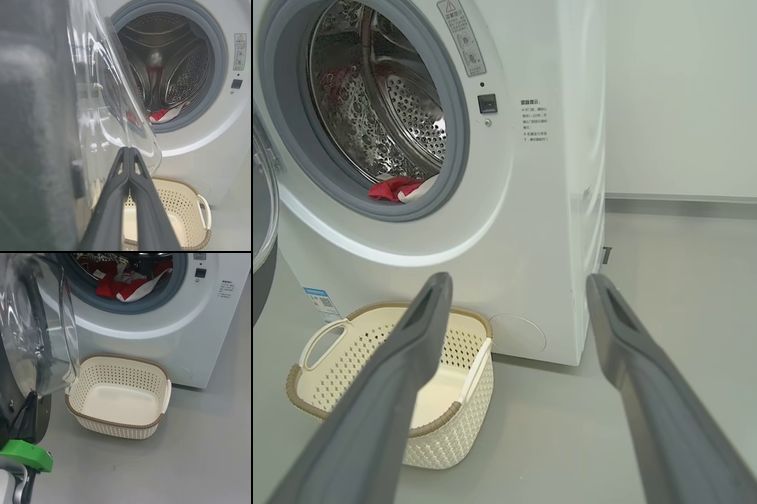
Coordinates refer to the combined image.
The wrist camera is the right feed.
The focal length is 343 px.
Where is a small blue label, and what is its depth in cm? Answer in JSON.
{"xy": [318, 301], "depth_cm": 72.5}
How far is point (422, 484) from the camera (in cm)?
47.7
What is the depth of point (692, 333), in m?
0.629
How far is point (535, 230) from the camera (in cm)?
45.8
